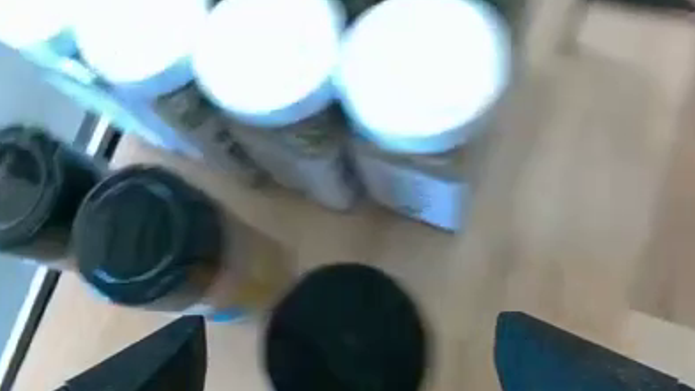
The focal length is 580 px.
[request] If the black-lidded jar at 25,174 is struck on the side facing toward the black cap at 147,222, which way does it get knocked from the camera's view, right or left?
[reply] left
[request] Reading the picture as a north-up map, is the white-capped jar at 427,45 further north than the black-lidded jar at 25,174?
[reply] yes
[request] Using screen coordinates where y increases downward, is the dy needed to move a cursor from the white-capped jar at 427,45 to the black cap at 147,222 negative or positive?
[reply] positive
